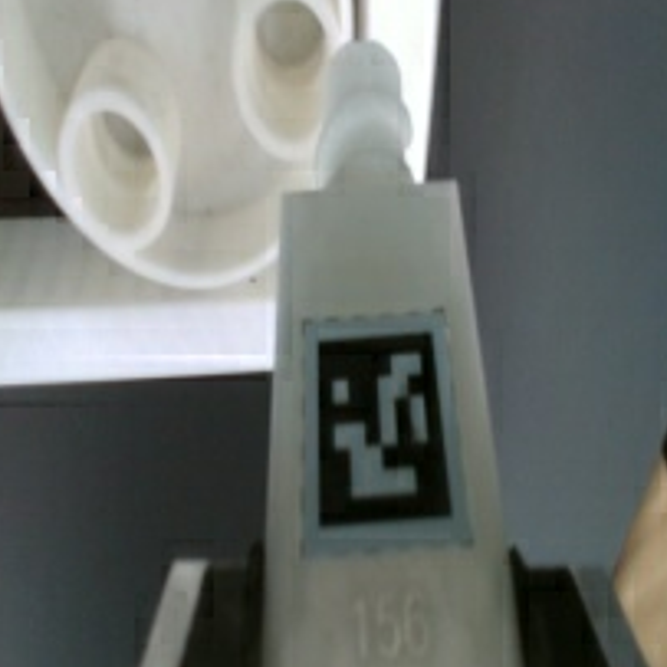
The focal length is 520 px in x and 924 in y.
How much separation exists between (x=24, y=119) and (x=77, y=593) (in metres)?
0.193

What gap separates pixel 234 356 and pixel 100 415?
8.6cm

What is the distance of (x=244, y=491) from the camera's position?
274 millimetres

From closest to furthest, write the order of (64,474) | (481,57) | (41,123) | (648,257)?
(41,123)
(481,57)
(648,257)
(64,474)

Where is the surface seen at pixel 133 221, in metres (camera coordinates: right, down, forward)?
(-0.063, -0.020, 0.167)

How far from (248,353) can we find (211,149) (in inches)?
1.75

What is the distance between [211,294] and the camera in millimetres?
187

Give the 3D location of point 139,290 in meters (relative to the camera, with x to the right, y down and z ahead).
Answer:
(-0.068, -0.008, 0.185)

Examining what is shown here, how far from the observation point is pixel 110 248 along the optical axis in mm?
167

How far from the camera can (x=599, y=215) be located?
221 mm

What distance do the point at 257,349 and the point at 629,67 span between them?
154 millimetres

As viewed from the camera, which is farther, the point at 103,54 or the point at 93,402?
the point at 93,402

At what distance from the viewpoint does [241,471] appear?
0.877 feet

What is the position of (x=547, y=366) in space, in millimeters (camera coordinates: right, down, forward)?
(106, 9, 255)

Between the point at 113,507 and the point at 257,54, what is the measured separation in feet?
0.555

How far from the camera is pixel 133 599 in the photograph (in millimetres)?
304

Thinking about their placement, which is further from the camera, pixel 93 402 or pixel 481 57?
pixel 93 402

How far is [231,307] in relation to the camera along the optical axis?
18.8 centimetres

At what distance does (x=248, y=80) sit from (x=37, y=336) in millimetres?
93

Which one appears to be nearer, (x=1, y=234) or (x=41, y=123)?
(x=41, y=123)

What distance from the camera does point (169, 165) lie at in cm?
15.8

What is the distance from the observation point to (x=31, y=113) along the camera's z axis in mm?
155

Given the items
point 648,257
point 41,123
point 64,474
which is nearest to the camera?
point 41,123
